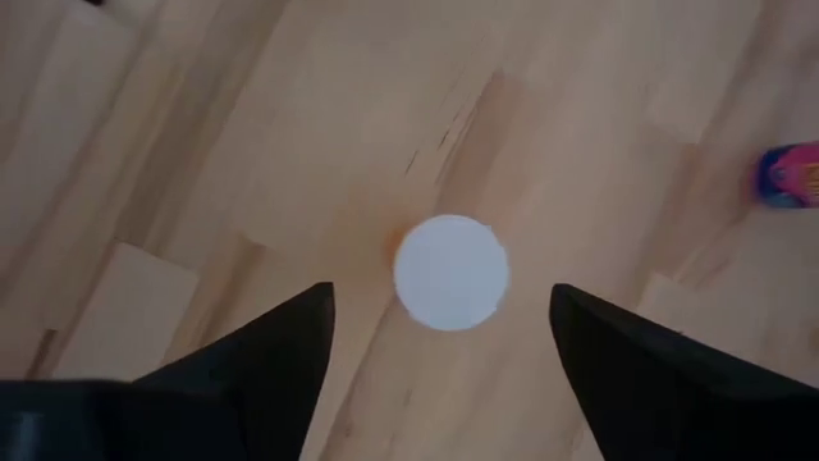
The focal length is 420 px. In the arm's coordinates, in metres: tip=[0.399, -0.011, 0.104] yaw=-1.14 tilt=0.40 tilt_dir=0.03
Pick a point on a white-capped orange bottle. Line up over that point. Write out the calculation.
White-capped orange bottle: pixel (448, 272)
Where the gripper would land: (419, 287)
Error right in the picture ≈ 0.011 m
Error up in the picture ≈ 0.006 m
Picture right, in the arm's axes = (cos(yaw), sin(yaw)) = (cos(-1.14), sin(-1.14)) = (0.418, -0.909)
Picture up, in the arm's axes = (-sin(yaw), cos(yaw)) = (0.909, 0.418)
Move = error right × picture right + error up × picture up = 0.011 × (0.418, -0.909) + 0.006 × (0.909, 0.418) = (0.010, -0.007) m
Goal = tip + move = (0.399, -0.011) + (0.010, -0.007) = (0.409, -0.018) m
Length of the move = √(0.010² + (-0.007)²) = 0.012 m
Already lined up (within 0.02 m)? 0.012 < 0.02, so yes
